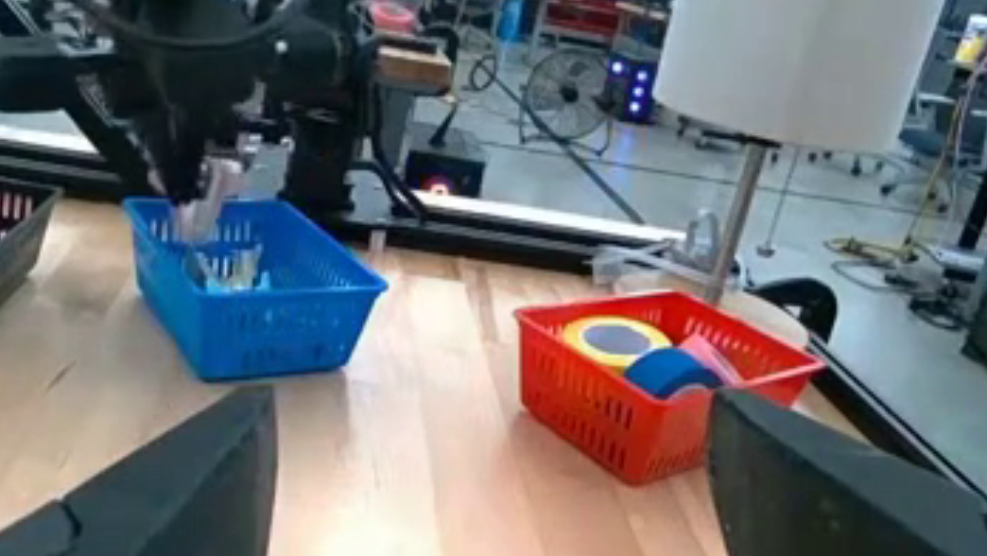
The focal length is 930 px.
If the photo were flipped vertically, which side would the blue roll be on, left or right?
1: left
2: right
2
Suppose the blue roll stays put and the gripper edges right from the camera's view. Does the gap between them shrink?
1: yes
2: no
1
